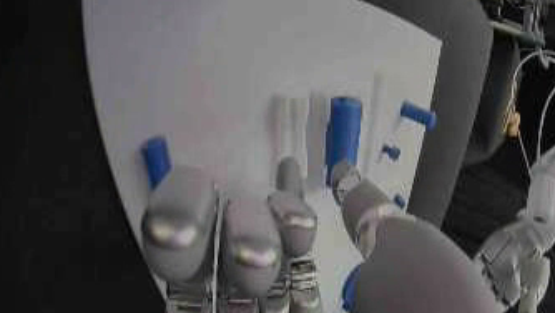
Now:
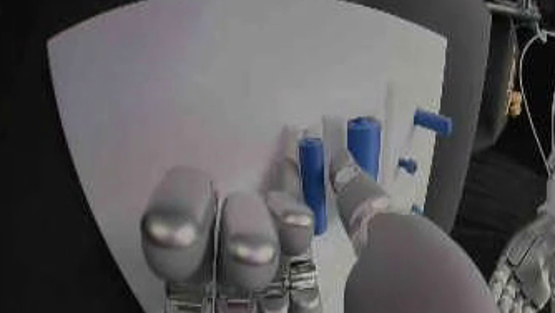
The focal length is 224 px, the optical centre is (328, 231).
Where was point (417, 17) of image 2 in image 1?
[414, 18]
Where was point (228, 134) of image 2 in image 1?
[228, 90]
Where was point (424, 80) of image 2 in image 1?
[415, 78]
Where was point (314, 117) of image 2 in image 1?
[302, 92]
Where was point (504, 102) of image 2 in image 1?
[501, 120]
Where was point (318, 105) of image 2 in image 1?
[309, 80]
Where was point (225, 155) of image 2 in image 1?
[223, 108]
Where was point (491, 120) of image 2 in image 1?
[487, 135]
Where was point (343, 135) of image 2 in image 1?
[326, 110]
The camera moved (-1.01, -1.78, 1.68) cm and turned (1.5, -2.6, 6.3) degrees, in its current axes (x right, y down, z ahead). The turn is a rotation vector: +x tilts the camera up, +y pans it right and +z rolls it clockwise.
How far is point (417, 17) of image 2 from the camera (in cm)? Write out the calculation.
Match in image 1: (414, 18)
Lens distortion: too large to triangulate
Depth ≈ 19.2 cm
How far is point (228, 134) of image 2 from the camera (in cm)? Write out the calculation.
Match in image 1: (228, 90)
Lens distortion: too large to triangulate
Depth ≈ 10.7 cm
